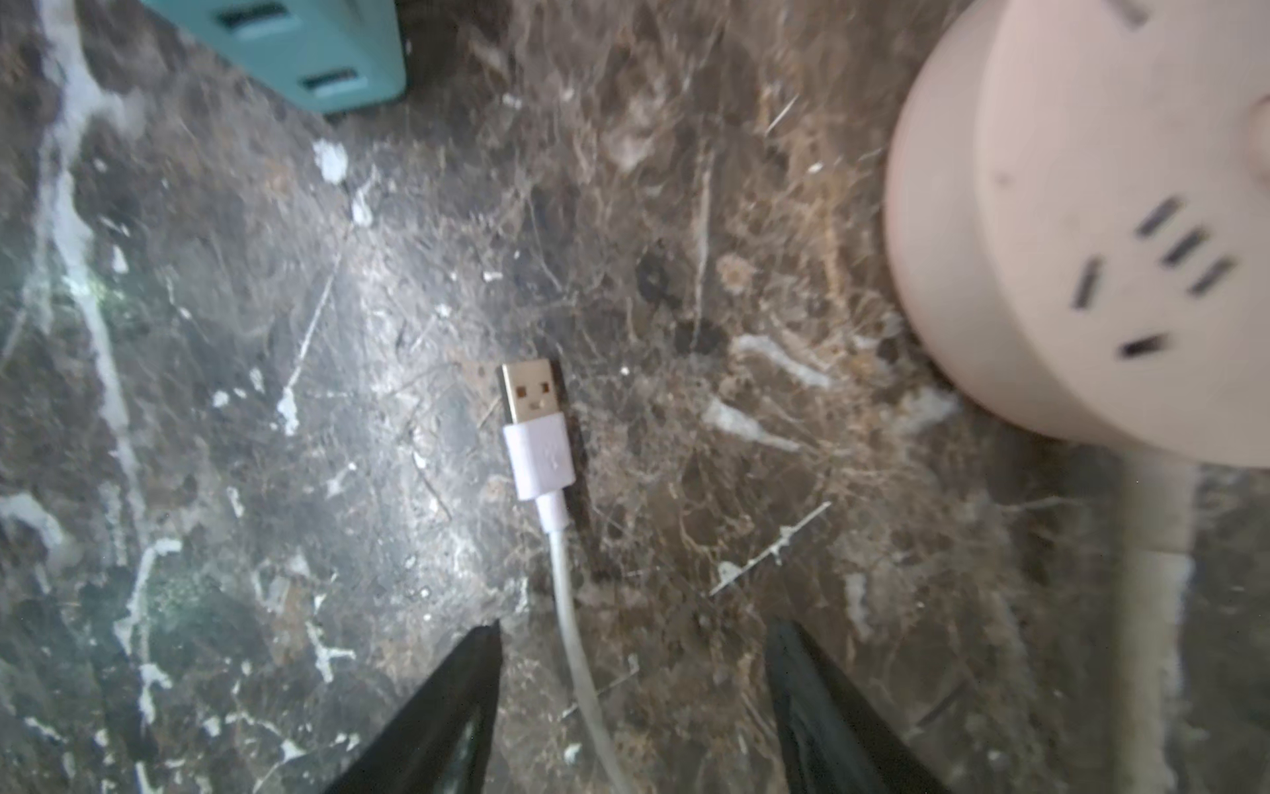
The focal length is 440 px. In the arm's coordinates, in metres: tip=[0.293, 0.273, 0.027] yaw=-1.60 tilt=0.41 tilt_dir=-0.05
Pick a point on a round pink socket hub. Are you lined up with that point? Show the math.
Round pink socket hub: pixel (1099, 226)
Spot straight below the gripper: (635, 613)
Offset right in the image ≈ 0.075 m
Offset up in the image ≈ 0.078 m
Image right, in the arm's axes = (cos(yaw), sin(yaw)) = (cos(-1.60), sin(-1.60)) = (-0.029, -1.000)
Image up, in the arm's axes = (-sin(yaw), cos(yaw)) = (1.000, -0.029)
Move = offset right × image right + offset up × image up = 0.075 × (-0.029, -1.000) + 0.078 × (1.000, -0.029) = (0.076, -0.077) m
Target = tip + move = (0.293, 0.273) + (0.076, -0.077) = (0.369, 0.196) m
Length of the move = √(0.076² + (-0.077)²) = 0.108 m
Lined up (within 0.02 m)? 0.108 ≥ 0.02, so no
